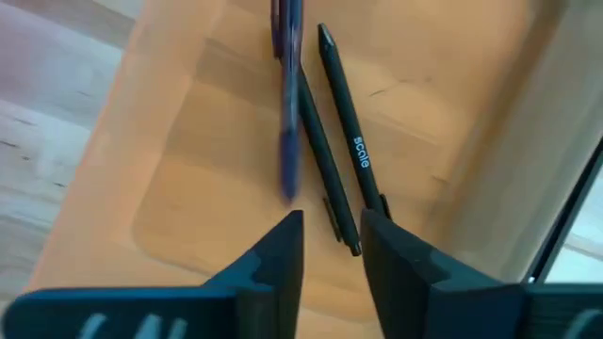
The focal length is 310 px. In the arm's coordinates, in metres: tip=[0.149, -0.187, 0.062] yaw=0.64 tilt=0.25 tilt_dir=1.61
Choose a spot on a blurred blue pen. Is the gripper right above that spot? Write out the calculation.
Blurred blue pen: pixel (287, 113)
Spot straight below the gripper: (306, 182)
Offset right in the picture ≈ -0.012 m
Offset up in the picture ≈ 0.041 m
Picture right, in the arm's axes = (cos(yaw), sin(yaw)) = (cos(0.64), sin(0.64)) = (0.802, 0.597)
Picture up, in the arm's axes = (-sin(yaw), cos(yaw)) = (-0.597, 0.802)
Move = offset right × picture right + offset up × picture up = -0.012 × (0.802, 0.597) + 0.041 × (-0.597, 0.802) = (-0.034, 0.026) m
New position = tip + move = (0.149, -0.187) + (-0.034, 0.026) = (0.115, -0.161) m
Length of the move = √((-0.034)² + 0.026²) = 0.043 m
Lined up (within 0.02 m)? 0.043 ≥ 0.02, so no
